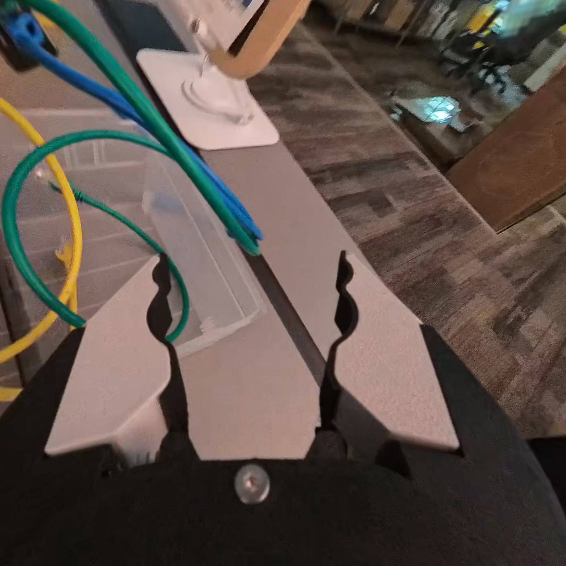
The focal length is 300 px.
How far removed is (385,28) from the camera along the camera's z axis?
3377 mm

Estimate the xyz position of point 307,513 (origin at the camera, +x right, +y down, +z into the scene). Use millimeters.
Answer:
(4, 36, 48)

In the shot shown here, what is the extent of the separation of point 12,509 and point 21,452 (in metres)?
0.011

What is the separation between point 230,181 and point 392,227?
1.595 metres

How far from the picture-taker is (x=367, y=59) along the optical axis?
3155 mm

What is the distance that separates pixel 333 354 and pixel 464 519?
0.039 meters

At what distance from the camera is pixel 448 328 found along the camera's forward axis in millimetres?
1579

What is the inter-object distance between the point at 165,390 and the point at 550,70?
775.1cm

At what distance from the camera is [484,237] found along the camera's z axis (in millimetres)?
2226

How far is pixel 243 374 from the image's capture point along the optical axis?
28.5 cm

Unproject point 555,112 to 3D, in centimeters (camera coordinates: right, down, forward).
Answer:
(158.3, -100.4, 187.9)

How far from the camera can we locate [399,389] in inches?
2.93

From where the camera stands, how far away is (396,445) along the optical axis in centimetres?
6.4

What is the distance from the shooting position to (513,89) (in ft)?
17.095

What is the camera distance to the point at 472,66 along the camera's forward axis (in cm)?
412.4

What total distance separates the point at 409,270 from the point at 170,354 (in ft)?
5.746

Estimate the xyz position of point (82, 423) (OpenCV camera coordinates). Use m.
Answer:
(-0.044, 0.030, 0.061)

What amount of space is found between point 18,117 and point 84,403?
18.7cm
